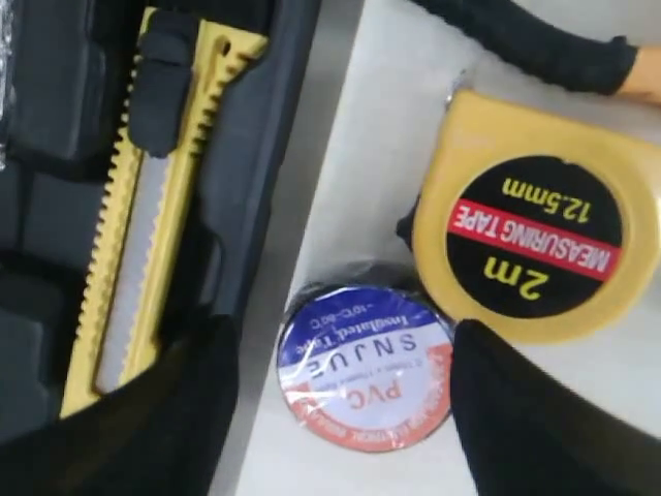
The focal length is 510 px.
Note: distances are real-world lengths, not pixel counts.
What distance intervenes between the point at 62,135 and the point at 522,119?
0.11 metres

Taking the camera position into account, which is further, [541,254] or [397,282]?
[397,282]

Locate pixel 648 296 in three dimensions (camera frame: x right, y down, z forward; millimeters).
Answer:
(88, 19, 141)

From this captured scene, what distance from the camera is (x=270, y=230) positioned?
15.4cm

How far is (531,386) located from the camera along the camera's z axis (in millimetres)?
85

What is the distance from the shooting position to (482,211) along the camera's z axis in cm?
12.2

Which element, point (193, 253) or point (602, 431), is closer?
point (602, 431)

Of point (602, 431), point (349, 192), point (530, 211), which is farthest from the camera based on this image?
point (349, 192)

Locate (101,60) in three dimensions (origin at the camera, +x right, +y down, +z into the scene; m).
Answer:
(-0.057, -0.041, 0.128)

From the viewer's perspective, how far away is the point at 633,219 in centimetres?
11.8

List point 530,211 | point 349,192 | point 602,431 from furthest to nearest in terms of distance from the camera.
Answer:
point 349,192
point 530,211
point 602,431

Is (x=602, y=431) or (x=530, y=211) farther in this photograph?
(x=530, y=211)

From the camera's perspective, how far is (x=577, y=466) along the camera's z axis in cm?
6.2

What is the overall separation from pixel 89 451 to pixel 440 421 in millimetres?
101

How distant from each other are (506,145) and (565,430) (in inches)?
2.63

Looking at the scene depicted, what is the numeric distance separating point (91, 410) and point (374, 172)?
0.311ft

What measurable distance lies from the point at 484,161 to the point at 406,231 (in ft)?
0.09

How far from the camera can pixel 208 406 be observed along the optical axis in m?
0.10

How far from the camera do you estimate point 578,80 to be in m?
0.12

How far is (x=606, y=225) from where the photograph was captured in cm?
11.9

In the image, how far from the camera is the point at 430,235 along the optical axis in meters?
0.12

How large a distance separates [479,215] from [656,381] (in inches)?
3.07

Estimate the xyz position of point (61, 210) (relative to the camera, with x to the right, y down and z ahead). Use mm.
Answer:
(-79, -5, 152)
